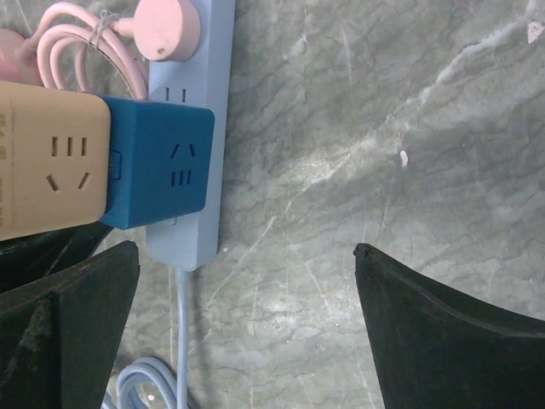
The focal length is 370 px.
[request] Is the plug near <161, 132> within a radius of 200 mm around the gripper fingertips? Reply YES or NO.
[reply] YES
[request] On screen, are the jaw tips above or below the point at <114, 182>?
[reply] below
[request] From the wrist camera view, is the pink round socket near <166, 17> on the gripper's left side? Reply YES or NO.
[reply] YES
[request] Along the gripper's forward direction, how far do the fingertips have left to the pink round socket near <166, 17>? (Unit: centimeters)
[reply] 11.6 cm
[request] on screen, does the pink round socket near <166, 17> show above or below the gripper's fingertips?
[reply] above
